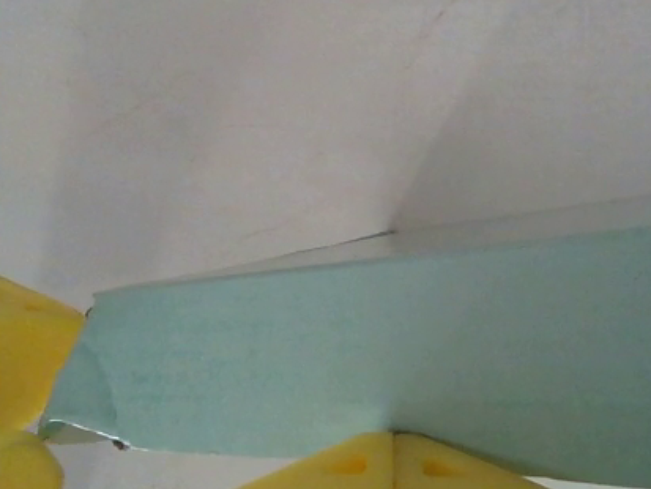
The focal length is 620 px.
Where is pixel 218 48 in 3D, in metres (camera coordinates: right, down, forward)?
(-0.046, -0.085, 0.274)

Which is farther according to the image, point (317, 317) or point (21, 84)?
point (21, 84)

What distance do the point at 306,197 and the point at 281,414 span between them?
0.17 metres

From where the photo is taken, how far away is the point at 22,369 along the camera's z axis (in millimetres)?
161

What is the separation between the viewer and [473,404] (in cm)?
8.0

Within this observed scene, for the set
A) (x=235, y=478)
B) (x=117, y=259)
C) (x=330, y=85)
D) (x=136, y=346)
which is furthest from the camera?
(x=117, y=259)

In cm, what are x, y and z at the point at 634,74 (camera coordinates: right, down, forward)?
(9.5, -5.2, 18.1)

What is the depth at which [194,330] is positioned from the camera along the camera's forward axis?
0.359ft

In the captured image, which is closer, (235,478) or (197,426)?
(197,426)

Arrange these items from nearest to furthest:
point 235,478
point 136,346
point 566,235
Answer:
1. point 566,235
2. point 136,346
3. point 235,478

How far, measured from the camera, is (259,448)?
104mm

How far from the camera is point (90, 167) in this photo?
0.33 m

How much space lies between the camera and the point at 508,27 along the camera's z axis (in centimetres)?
20.1

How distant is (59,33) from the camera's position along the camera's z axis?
13.15 inches

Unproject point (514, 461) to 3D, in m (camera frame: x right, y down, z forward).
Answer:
(0.024, 0.028, 0.078)

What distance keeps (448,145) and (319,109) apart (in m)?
0.06

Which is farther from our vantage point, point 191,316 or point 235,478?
point 235,478

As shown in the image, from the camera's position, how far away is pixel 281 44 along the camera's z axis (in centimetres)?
25.5

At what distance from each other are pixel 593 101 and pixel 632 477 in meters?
0.15

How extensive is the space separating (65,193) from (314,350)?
29.3 centimetres

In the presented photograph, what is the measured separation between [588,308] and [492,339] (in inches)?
0.51

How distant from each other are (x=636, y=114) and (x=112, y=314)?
158mm

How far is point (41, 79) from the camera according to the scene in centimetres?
34.7
